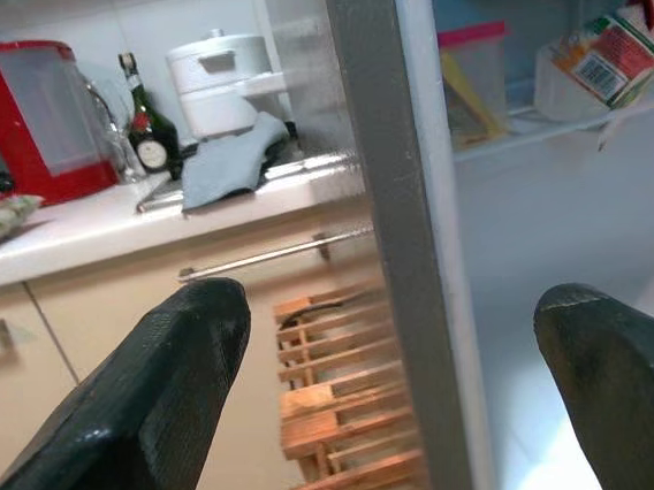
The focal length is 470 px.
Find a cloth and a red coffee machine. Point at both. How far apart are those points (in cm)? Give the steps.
Cloth: at (225, 166), depth: about 63.4 cm
Red coffee machine: at (46, 142), depth: about 84.6 cm
Difference across the image: about 40.4 cm
Depth difference = 84.6 - 63.4 = 21.2 cm
Distance = sqrt(difference across the image^2 + depth difference^2) = sqrt(40.4^2 + 21.2^2) = 45.6 cm
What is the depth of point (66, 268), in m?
0.583
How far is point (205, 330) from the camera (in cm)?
7.8
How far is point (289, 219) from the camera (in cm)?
62.1
